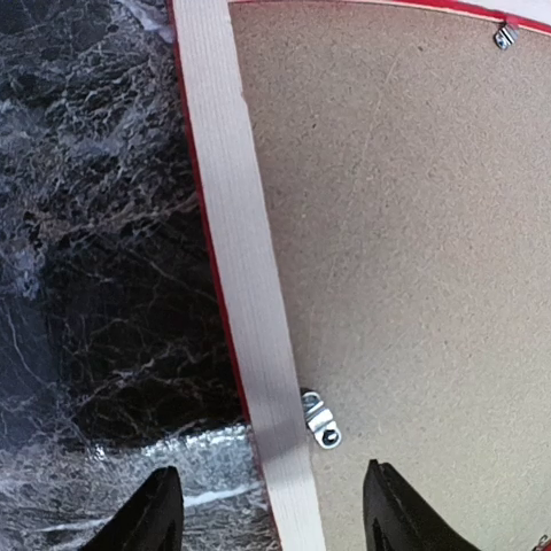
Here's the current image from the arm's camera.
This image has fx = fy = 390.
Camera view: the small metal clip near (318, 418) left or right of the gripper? My answer: right.
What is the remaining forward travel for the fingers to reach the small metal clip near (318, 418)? 3.3 centimeters more.
